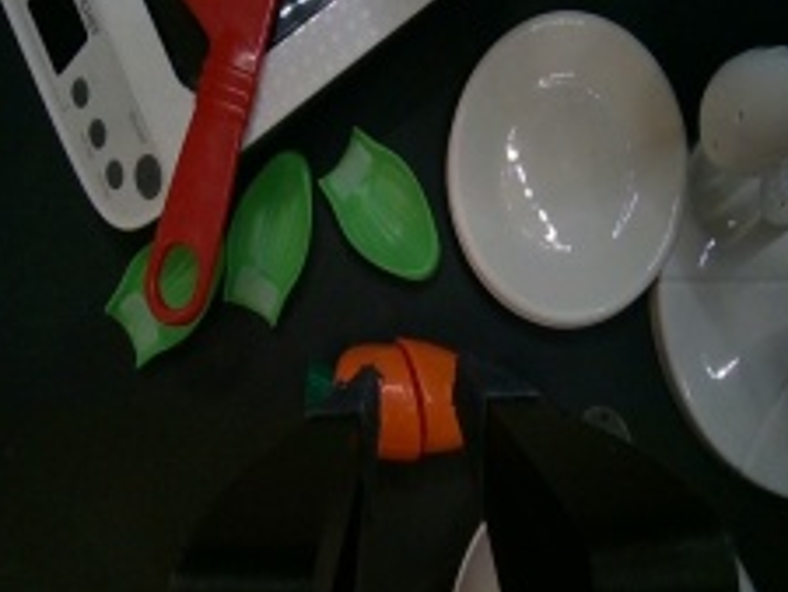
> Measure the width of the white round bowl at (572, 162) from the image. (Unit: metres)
0.095
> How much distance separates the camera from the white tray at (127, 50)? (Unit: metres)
0.227
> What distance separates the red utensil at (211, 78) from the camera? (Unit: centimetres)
21.5
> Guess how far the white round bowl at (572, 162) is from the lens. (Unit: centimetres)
22.8
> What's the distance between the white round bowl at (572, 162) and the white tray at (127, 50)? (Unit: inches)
7.4
